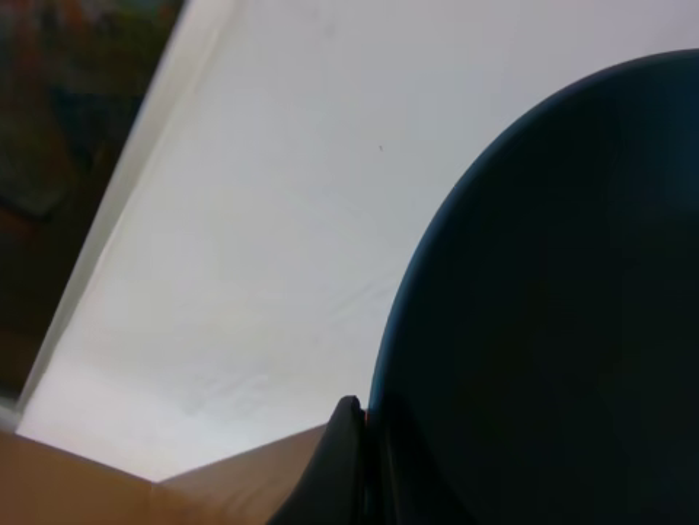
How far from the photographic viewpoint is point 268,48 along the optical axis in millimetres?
263

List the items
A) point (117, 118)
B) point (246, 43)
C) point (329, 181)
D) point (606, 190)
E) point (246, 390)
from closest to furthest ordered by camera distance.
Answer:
1. point (606, 190)
2. point (246, 43)
3. point (329, 181)
4. point (246, 390)
5. point (117, 118)

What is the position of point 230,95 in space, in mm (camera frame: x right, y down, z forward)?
(-73, -103, 291)

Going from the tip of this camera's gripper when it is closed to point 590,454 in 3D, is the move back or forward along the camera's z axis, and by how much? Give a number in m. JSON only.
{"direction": "forward", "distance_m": 0.036}

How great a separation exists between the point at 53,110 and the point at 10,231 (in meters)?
0.48

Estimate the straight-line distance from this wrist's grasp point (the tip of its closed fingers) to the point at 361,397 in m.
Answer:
0.50

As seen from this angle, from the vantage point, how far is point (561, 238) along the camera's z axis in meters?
0.13

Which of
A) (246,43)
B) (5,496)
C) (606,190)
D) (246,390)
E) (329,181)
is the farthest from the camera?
(5,496)

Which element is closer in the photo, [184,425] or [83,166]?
[184,425]

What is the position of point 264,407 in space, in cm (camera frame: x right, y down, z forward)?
(-12.0, 20.5, 67.2)

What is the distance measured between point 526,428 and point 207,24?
0.885ft

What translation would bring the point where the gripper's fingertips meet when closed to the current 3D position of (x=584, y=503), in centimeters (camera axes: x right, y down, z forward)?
(6.4, 3.2, 3.4)

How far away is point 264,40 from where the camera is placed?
0.852ft

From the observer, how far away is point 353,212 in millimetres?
345

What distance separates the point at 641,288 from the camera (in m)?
0.14

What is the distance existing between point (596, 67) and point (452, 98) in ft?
0.24

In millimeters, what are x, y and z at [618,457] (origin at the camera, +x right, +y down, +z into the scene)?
(77, 56, 133)

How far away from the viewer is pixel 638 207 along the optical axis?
13.7cm

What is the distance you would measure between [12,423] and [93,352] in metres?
0.70

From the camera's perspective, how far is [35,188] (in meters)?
1.43

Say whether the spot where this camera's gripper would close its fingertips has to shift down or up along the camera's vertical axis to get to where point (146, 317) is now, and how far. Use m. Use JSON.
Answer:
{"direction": "down", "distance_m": 0.027}

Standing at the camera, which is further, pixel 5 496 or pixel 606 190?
pixel 5 496

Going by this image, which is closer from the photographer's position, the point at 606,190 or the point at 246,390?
the point at 606,190

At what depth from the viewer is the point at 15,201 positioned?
1379mm

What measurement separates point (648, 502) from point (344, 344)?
36.9cm

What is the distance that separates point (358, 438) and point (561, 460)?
3.29 inches

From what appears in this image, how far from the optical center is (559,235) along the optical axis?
13.1 cm
